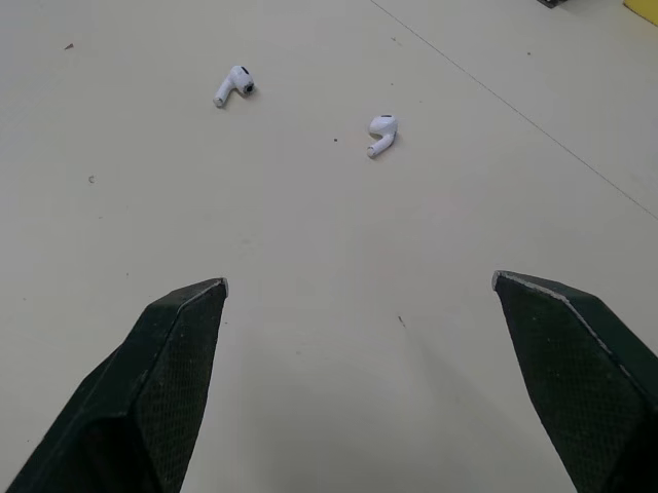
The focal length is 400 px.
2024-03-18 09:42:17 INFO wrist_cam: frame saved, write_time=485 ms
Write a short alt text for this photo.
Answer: Two white earbuds lie apart on a pale, speckled surface, with a dark gripper's open fingers in the foreground.
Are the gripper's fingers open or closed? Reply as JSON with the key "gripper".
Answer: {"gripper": "open"}
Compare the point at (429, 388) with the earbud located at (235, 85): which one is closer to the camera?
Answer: The point at (429, 388) is the nearer one.
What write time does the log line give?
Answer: 485 ms
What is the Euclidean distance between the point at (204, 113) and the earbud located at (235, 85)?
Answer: Roughly 2.5cm in a straight line.
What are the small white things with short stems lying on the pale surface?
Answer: They are wireless earbuds.
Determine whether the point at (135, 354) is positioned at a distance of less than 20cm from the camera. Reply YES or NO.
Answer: YES
